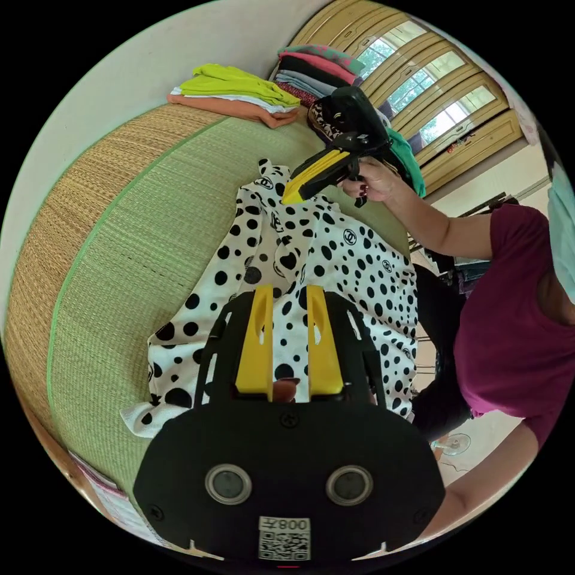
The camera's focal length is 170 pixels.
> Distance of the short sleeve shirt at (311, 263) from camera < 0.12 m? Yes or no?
no
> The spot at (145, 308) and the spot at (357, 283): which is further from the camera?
the spot at (357, 283)
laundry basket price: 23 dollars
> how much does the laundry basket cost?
23 dollars
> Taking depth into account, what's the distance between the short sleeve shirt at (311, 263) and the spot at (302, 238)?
0.045 m
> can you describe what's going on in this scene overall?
a person in a purplish-red top is holding a black and yellow gripper over a white cloth with black dots, spread out on a woven mat. another black and yellow gripper is in the foreground, and stacks of folded clothes sit near a wooden cabinet at the back. it looks like they're working on laundry.
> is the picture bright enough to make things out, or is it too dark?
bright enough, things are clear
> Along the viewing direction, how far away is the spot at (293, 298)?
0.236 m
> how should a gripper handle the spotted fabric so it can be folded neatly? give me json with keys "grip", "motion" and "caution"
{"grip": "pinch the fabric lightly near an edge or corner", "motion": "lift slowly, spread it flat, then fold it over", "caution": "avoid pulling hard or snagging the cloth"}
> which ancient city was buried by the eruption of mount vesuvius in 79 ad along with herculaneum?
pompeii was buried by that eruption.
